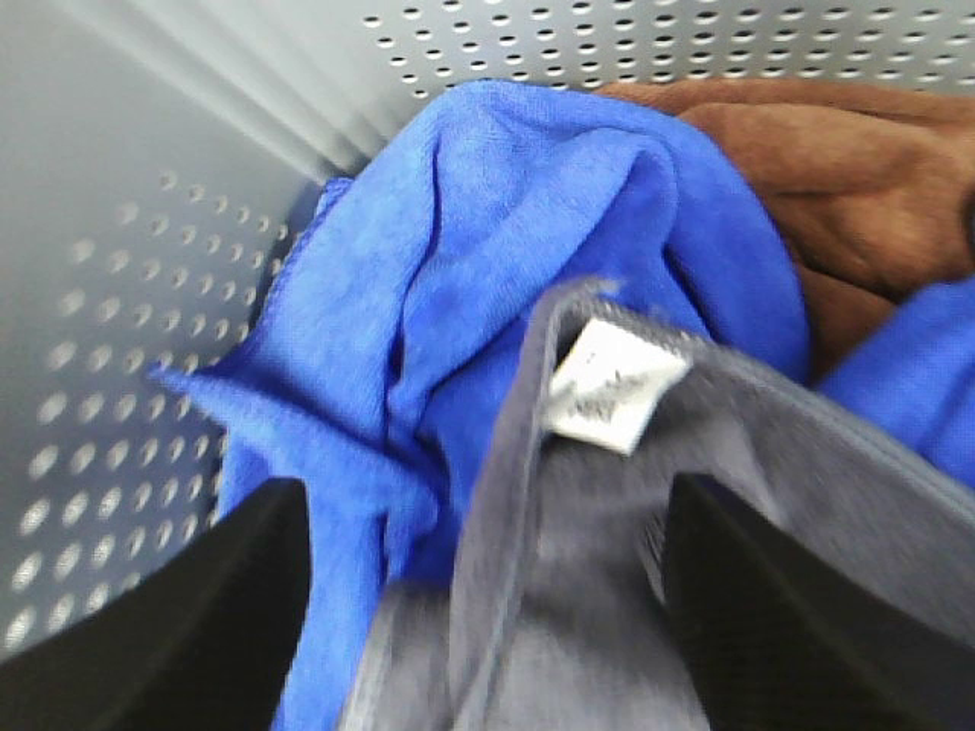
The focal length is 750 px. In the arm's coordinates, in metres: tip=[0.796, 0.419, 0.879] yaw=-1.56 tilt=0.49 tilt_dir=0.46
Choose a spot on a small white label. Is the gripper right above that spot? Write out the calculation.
Small white label: pixel (610, 390)
Going straight down, the gripper lands at: (519, 498)
Offset right in the picture ≈ 0.018 m
Offset up in the picture ≈ 0.023 m
Picture right, in the arm's axes = (cos(yaw), sin(yaw)) = (cos(-1.56), sin(-1.56)) = (0.011, -1.000)
Picture up, in the arm's axes = (-sin(yaw), cos(yaw)) = (1.000, 0.011)
Move = offset right × picture right + offset up × picture up = 0.018 × (0.011, -1.000) + 0.023 × (1.000, 0.011) = (0.023, -0.018) m
Target = tip + move = (0.796, 0.419) + (0.023, -0.018) = (0.819, 0.401) m
Length of the move = √(0.023² + (-0.018)²) = 0.029 m
Lined up (within 0.02 m)? 0.029 ≥ 0.02, so no
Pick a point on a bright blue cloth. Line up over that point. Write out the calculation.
Bright blue cloth: pixel (503, 259)
Going straight down, the gripper lands at: (519, 498)
Offset right in the picture ≈ -0.009 m
Offset up in the picture ≈ 0.056 m
Picture right, in the arm's axes = (cos(yaw), sin(yaw)) = (cos(-1.56), sin(-1.56)) = (0.011, -1.000)
Picture up, in the arm's axes = (-sin(yaw), cos(yaw)) = (1.000, 0.011)
Move = offset right × picture right + offset up × picture up = -0.009 × (0.011, -1.000) + 0.056 × (1.000, 0.011) = (0.056, 0.010) m
Target = tip + move = (0.796, 0.419) + (0.056, 0.010) = (0.852, 0.429) m
Length of the move = √(0.056² + 0.010²) = 0.057 m
Lined up to begin with (within 0.02 m)? 0.057 ≥ 0.02, so no
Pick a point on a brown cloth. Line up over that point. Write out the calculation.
Brown cloth: pixel (823, 169)
Going straight down, the gripper lands at: (519, 498)
Offset right in the picture ≈ 0.074 m
Offset up in the picture ≈ 0.085 m
Picture right, in the arm's axes = (cos(yaw), sin(yaw)) = (cos(-1.56), sin(-1.56)) = (0.011, -1.000)
Picture up, in the arm's axes = (-sin(yaw), cos(yaw)) = (1.000, 0.011)
Move = offset right × picture right + offset up × picture up = 0.074 × (0.011, -1.000) + 0.085 × (1.000, 0.011) = (0.086, -0.073) m
Target = tip + move = (0.796, 0.419) + (0.086, -0.073) = (0.882, 0.346) m
Length of the move = √(0.086² + (-0.073)²) = 0.113 m
Lined up to begin with (within 0.02 m)? 0.113 ≥ 0.02, so no
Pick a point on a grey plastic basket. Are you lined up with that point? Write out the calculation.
Grey plastic basket: pixel (137, 230)
Going straight down, the gripper lands at: (519, 498)
Offset right in the picture ≈ -0.081 m
Offset up in the picture ≈ 0.055 m
Picture right, in the arm's axes = (cos(yaw), sin(yaw)) = (cos(-1.56), sin(-1.56)) = (0.011, -1.000)
Picture up, in the arm's axes = (-sin(yaw), cos(yaw)) = (1.000, 0.011)
Move = offset right × picture right + offset up × picture up = -0.081 × (0.011, -1.000) + 0.055 × (1.000, 0.011) = (0.054, 0.082) m
Target = tip + move = (0.796, 0.419) + (0.054, 0.082) = (0.850, 0.501) m
Length of the move = √(0.054² + 0.082²) = 0.098 m
Lined up (within 0.02 m)? 0.098 ≥ 0.02, so no
